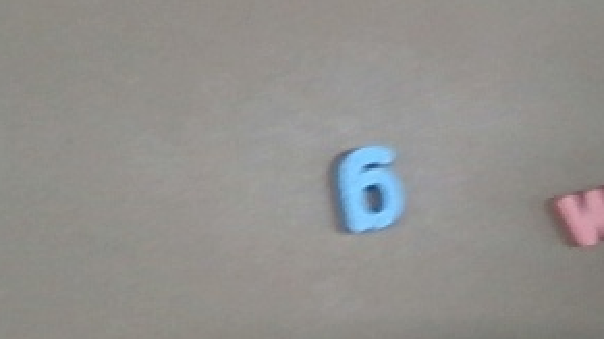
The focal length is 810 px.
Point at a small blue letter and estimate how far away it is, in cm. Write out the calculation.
Pixel: (370, 196)
Opposite edges: (360, 147), (377, 229)
Size in pixels = √((377 − 360)² + (229 − 147)²) = 84 px
True size ≈ 3.3 cm
Depth = focal length × true size ÷ size in pixels = 810 × 3.3 ÷ 84 = 31.8 cm
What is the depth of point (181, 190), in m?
0.298
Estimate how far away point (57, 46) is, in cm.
28.7
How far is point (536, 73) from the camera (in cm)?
36.1
